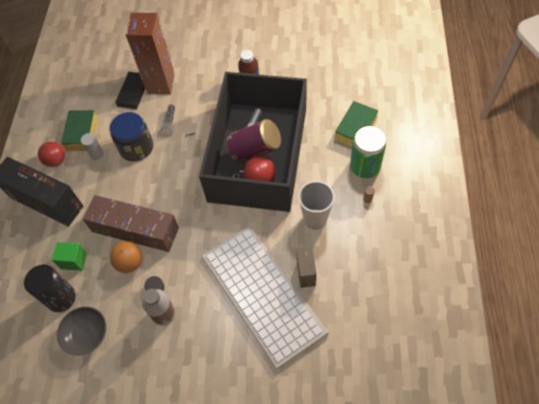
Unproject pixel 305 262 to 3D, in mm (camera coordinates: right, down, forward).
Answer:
(75, 126, 1183)

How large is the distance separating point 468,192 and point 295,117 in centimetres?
88.3

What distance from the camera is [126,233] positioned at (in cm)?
125.7

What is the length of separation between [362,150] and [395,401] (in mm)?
528

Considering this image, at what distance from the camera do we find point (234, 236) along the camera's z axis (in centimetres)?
128.2

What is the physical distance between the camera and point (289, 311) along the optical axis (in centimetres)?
118.8

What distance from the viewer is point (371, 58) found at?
1.529 metres

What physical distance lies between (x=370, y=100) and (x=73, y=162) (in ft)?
2.523

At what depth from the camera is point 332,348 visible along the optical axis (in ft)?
3.819

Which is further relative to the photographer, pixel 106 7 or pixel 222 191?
pixel 106 7

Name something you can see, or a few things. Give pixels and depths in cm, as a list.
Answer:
- jar [131, 136]: 132.6 cm
- cup [316, 201]: 128.9 cm

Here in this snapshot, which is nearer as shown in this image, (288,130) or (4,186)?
(4,186)

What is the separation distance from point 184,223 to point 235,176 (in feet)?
0.548

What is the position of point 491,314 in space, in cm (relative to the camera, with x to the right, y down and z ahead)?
(70.7, 35.8, 180.9)

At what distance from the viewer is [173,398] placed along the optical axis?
1.133 metres

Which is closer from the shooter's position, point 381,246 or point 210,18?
point 381,246

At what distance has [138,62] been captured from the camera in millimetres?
1400

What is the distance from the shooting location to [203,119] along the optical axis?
145.9 centimetres
